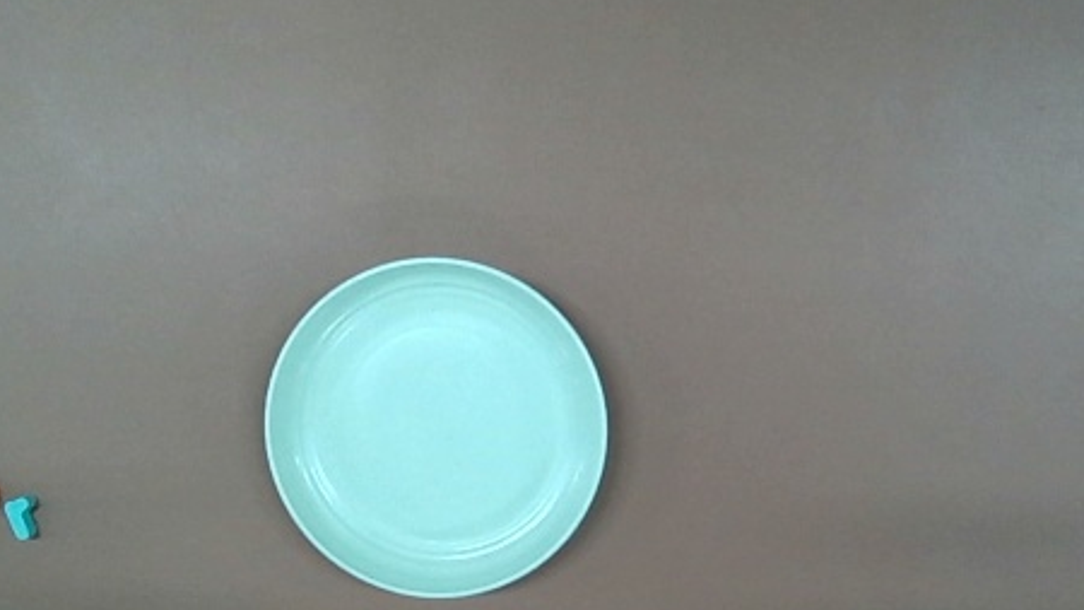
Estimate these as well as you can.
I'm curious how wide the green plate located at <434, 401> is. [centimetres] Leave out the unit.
19.8

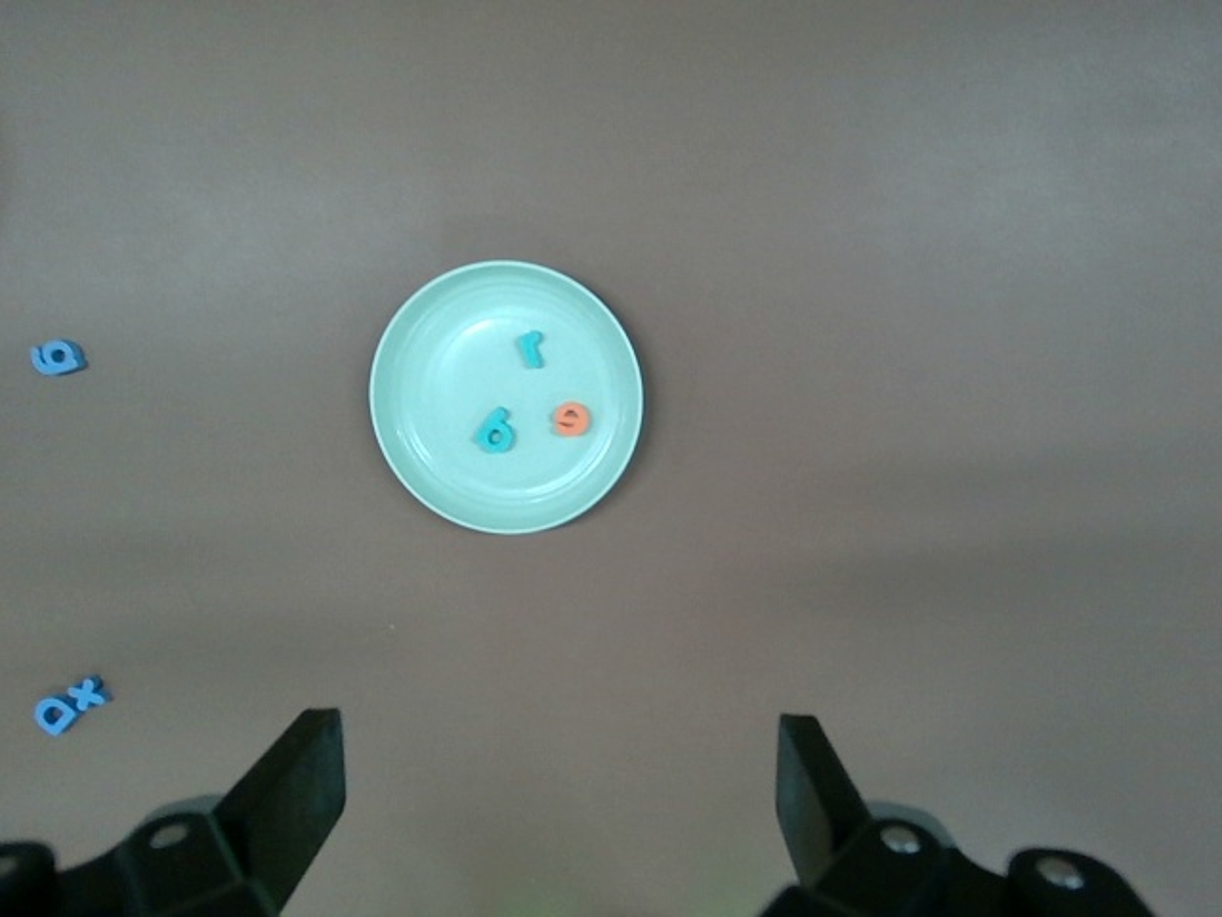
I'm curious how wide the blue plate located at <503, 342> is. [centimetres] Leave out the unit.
19.8

